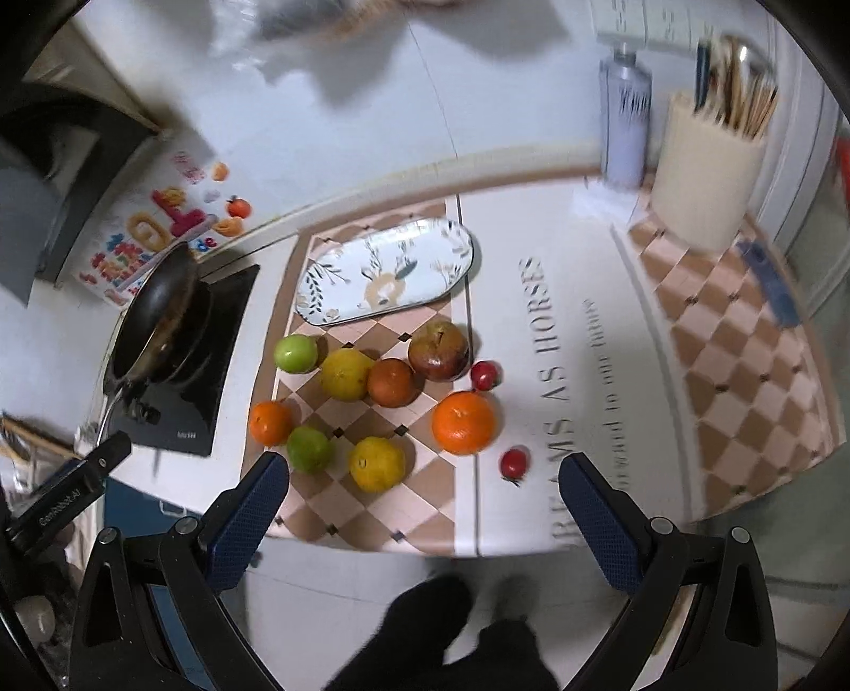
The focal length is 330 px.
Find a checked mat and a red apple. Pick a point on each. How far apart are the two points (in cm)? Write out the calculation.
Checked mat: pixel (372, 511), depth ≈ 33.3 cm
Red apple: pixel (439, 350), depth ≈ 33.5 cm
Difference across the image ≈ 19.1 cm
Depth difference = 33.5 - 33.3 = 0.2 cm
Distance = sqrt(difference across the image^2 + depth difference^2) = sqrt(19.1^2 + 0.2^2) = 19.1 cm
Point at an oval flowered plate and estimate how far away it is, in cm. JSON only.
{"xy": [385, 272], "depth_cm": 46.7}
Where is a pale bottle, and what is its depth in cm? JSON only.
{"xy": [627, 123], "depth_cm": 30.1}
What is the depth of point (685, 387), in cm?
27.6
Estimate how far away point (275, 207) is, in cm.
56.5
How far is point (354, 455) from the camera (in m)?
0.309
